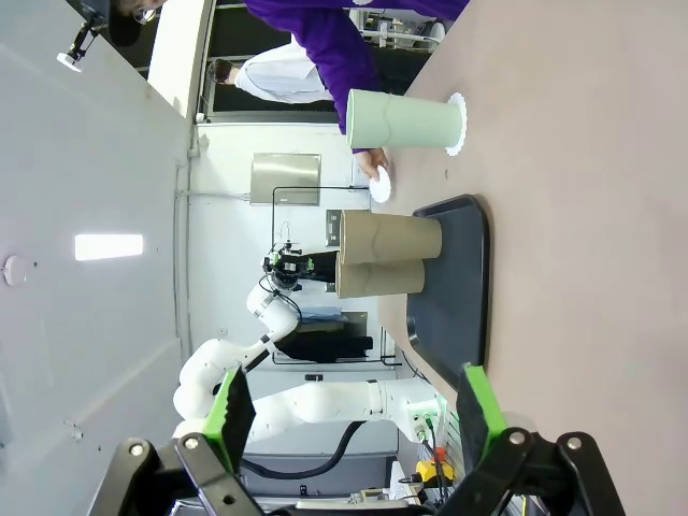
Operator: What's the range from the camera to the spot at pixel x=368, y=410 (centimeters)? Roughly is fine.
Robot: roughly 97 cm
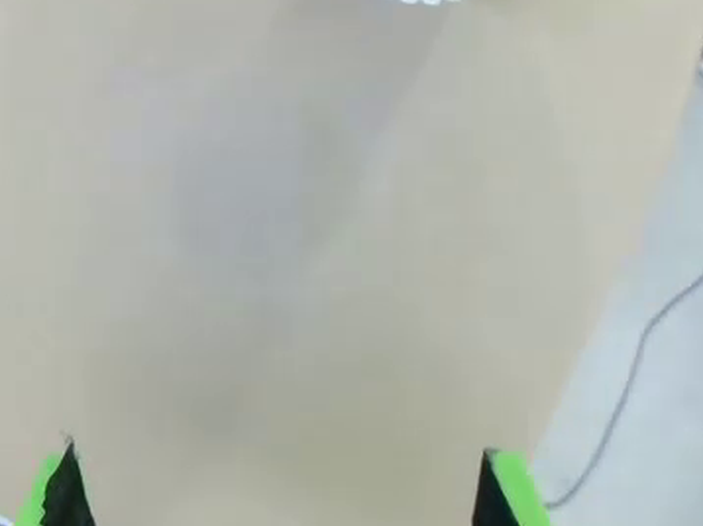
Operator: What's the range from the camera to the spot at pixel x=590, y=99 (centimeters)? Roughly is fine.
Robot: roughly 37 cm
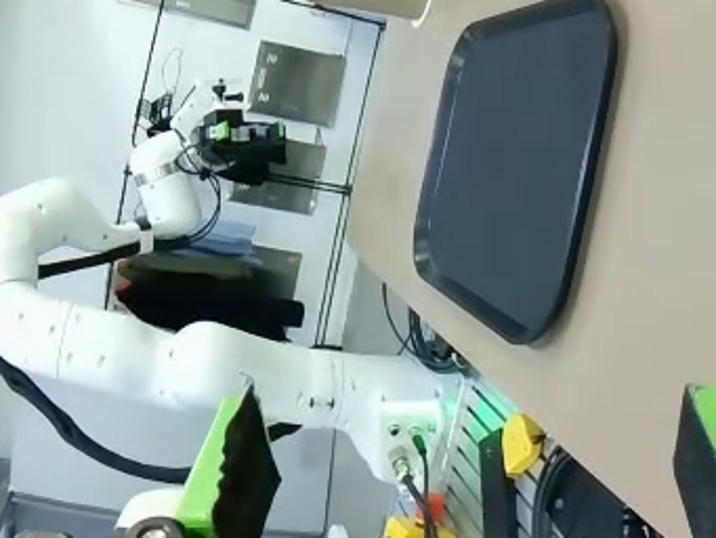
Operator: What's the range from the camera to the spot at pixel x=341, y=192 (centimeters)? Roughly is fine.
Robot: roughly 435 cm
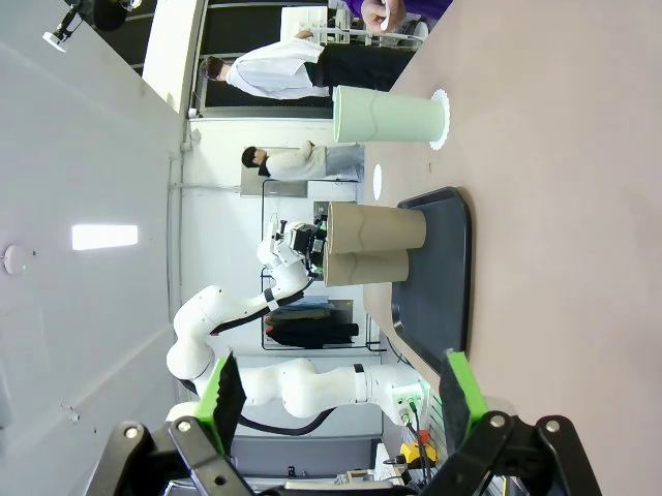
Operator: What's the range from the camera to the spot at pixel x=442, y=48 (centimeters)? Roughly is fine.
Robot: roughly 50 cm
